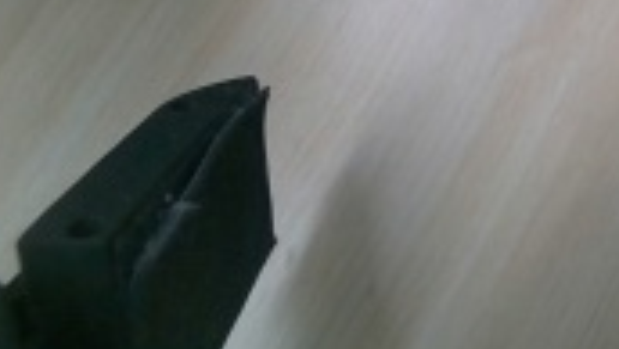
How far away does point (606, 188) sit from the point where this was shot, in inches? About 4.9 inches.
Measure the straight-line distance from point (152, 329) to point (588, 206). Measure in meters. About 0.078 meters.
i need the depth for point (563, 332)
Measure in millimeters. About 122 millimeters.
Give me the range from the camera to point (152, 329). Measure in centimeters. About 7.5 centimeters.
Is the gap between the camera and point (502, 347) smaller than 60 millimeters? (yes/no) No.
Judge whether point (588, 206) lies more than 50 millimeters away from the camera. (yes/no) Yes.
